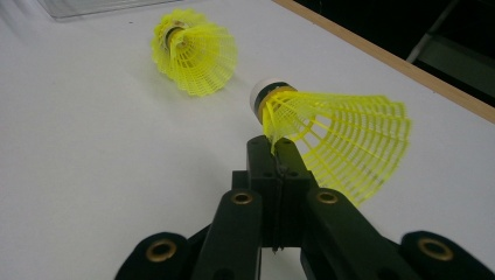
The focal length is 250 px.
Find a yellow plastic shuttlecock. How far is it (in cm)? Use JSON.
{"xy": [193, 43], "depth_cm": 25.2}
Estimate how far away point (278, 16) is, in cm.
39.3
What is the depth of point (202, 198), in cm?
17.1
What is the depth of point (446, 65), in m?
1.32
